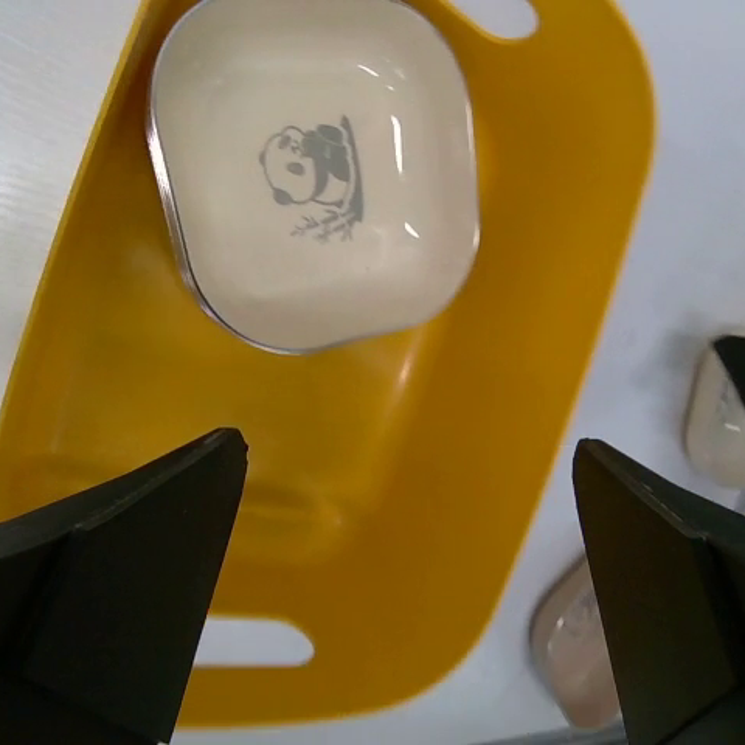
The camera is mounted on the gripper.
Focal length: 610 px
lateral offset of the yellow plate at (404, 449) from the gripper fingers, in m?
0.010 m to the left
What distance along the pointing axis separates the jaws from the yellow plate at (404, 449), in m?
0.114 m
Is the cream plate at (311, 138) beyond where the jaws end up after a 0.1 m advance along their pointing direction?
Yes
